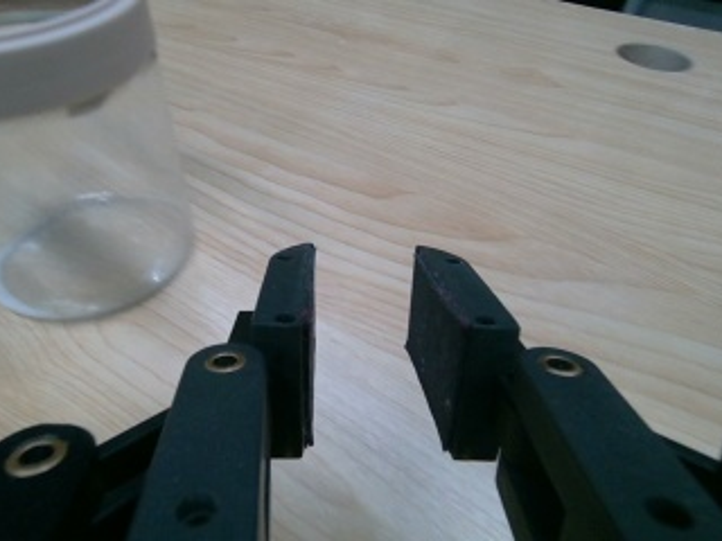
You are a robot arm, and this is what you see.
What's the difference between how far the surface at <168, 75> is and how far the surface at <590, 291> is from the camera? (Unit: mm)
104mm

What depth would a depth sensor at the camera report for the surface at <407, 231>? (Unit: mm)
208mm

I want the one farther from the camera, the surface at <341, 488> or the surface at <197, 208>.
the surface at <197, 208>

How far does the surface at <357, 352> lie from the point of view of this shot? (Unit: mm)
162mm

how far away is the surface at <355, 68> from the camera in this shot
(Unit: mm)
317mm

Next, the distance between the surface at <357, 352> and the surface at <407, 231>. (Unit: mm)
66mm

